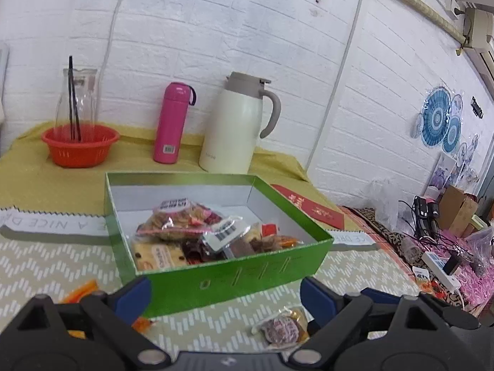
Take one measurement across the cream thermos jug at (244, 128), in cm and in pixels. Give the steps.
Actual size: about 14.9 cm
Edges: (209, 113), (265, 137)
Size in the image = sqrt((265 - 209)^2 + (137 - 113)^2) = 61 px
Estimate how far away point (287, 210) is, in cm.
44.0
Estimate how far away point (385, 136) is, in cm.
89.5
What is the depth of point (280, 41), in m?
0.61
